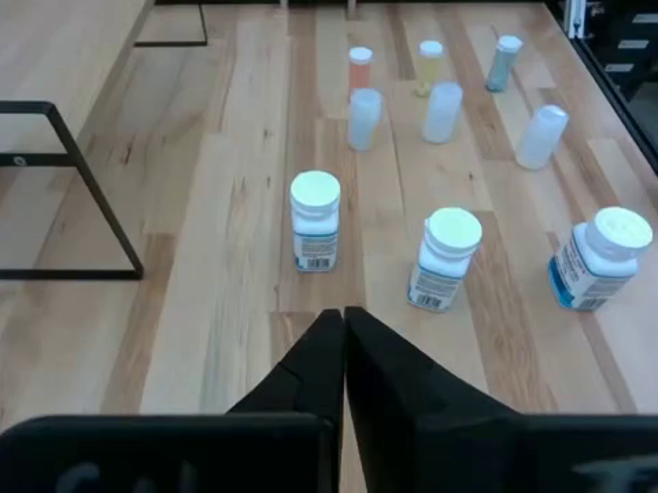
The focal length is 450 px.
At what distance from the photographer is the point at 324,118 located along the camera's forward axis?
1.762 ft

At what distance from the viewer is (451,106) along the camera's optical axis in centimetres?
47.5

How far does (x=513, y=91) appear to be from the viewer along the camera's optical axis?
1.913 feet

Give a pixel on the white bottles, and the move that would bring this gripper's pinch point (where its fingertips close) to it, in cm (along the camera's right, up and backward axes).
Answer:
[447,256], offset (8.2, 1.3, -21.7)

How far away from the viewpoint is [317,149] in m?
0.502

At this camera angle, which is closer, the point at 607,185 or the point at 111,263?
the point at 111,263

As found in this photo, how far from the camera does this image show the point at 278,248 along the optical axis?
0.417m

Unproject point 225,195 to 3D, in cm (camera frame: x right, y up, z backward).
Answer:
(-10.8, 5.3, -45.6)

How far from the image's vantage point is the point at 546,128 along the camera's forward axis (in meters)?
0.453

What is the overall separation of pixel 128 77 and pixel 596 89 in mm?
613

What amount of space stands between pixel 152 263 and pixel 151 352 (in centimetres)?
8.9

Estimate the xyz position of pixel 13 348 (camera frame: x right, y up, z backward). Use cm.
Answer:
(-26.1, -8.4, -34.6)

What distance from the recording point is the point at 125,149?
0.491m

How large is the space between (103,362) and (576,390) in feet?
1.218

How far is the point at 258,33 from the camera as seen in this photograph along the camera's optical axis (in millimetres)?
653

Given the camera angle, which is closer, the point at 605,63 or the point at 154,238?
the point at 154,238

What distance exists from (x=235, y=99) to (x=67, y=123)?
289 millimetres
